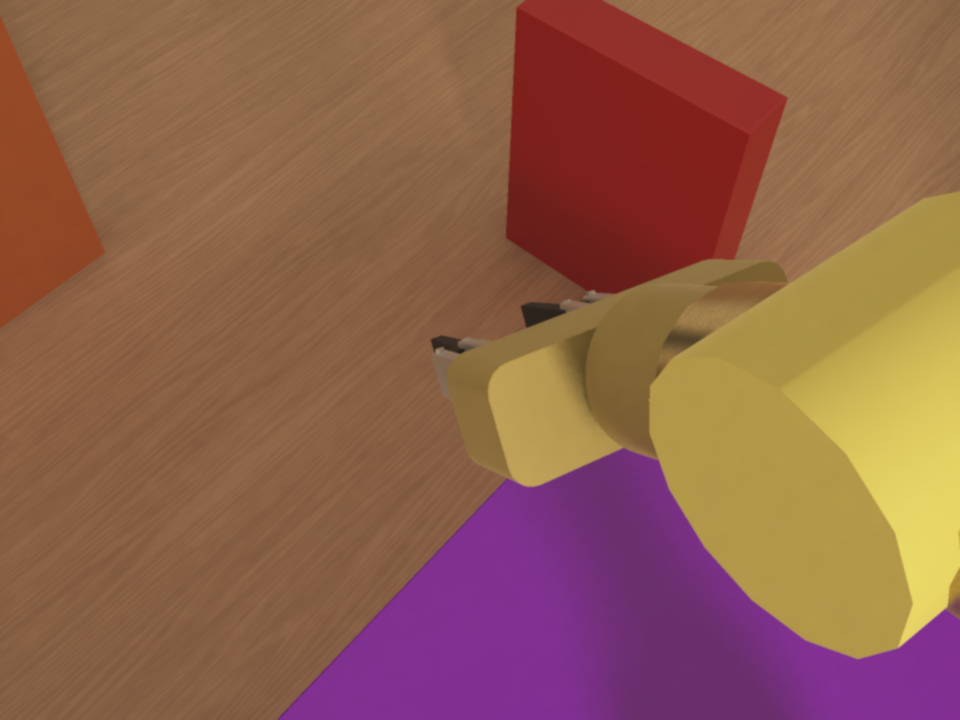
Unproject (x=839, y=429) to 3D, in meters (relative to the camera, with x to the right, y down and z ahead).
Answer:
(0.087, 0.017, 0.251)

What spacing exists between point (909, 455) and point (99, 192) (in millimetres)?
1982

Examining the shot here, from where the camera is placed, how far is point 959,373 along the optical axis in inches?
10.26

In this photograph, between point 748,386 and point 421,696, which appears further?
point 421,696

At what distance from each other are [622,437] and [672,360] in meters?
0.109

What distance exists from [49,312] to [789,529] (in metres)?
1.784

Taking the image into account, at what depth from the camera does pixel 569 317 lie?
43.7cm

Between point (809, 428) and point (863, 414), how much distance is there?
0.043ft

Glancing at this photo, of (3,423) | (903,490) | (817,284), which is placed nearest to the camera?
(903,490)

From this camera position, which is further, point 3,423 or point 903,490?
point 3,423

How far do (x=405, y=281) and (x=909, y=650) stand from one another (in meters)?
1.210

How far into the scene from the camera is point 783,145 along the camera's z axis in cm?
210.4

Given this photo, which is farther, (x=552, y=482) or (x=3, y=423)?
(x=3, y=423)

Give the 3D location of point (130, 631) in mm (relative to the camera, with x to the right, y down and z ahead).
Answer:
(-512, 398, 1525)

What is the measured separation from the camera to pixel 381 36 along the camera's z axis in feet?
7.484

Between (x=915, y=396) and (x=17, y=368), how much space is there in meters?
1.771

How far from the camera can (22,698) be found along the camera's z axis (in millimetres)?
1469

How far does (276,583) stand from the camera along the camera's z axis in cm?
156.9

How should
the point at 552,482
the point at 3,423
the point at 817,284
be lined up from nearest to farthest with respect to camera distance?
the point at 817,284 → the point at 552,482 → the point at 3,423

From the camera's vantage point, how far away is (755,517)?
0.980 feet

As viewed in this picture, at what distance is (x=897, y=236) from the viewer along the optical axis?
0.987 feet

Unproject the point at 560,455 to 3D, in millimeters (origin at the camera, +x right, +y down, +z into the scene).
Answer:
(31, 37, 407)

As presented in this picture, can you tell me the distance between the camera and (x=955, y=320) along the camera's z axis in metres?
0.269
